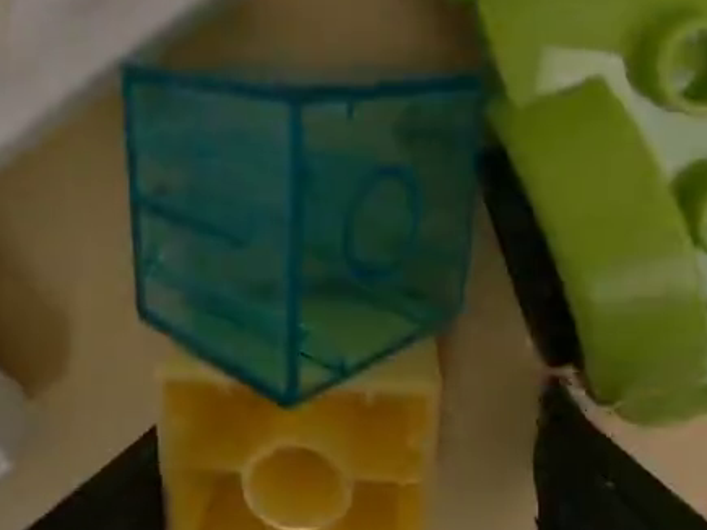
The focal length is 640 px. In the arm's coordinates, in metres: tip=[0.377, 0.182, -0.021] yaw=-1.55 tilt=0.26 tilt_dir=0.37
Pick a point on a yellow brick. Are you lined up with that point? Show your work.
Yellow brick: pixel (299, 495)
Where the gripper would land: (368, 439)
Error right in the image ≈ -0.006 m
Error up in the image ≈ 0.005 m (as if seen from straight overhead; perspective puts the point's pixel below the landing spot)
Image right, in the arm's axes = (cos(yaw), sin(yaw)) = (cos(-1.55), sin(-1.55)) = (0.021, -1.000)
Image up, in the arm's axes = (-sin(yaw), cos(yaw)) = (1.000, 0.021)
Move = error right * image right + error up * image up = -0.006 * (0.021, -1.000) + 0.005 * (1.000, 0.021) = (0.005, 0.006) m
Goal = tip + move = (0.377, 0.182) + (0.005, 0.006) = (0.382, 0.188) m
Length of the move = sqrt(0.005^2 + 0.006^2) = 0.008 m
Lined up (within 0.02 m)? 0.008 < 0.02, so yes
